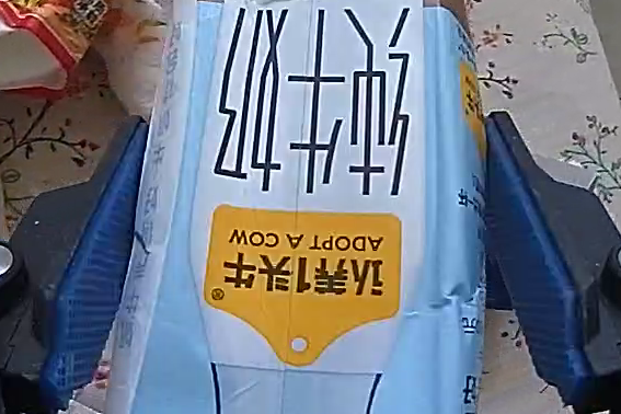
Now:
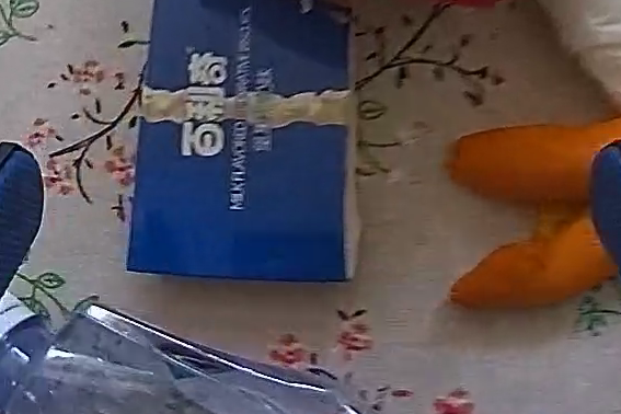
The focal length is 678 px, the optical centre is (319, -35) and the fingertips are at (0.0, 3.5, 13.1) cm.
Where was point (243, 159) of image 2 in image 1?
out of view
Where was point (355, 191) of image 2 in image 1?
[5, 230]
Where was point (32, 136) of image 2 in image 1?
out of view
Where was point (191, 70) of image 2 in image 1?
out of view
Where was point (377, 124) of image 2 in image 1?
[16, 185]
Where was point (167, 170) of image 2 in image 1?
out of view
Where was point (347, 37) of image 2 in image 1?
out of view
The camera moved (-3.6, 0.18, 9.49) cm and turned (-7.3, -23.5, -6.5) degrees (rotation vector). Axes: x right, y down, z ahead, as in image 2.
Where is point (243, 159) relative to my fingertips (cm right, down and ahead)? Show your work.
Match in image 1: out of view, so can't triangulate
Depth ~ 16.1 cm
Right of the camera ~ -1.9 cm
Down from the camera ~ 4.8 cm
From the fingertips = (right, down, depth) - fingertips = (-1.9, 4.8, 16.1) - (0.0, 3.5, 13.1) = (-1.9, 1.3, 3.0) cm
Would the fingertips close on that exact spot? no
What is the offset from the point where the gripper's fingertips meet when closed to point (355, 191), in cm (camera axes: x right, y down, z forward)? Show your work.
Match in image 1: (5, 230)
Lens distortion: too large to triangulate
Depth ~ 16.9 cm
Right of the camera ~ 0.9 cm
Down from the camera ~ 5.9 cm
From the fingertips = (right, down, depth) - fingertips = (0.9, 5.9, 16.9) - (0.0, 3.5, 13.1) = (0.9, 2.4, 3.8) cm
Would the fingertips close on that exact spot? no
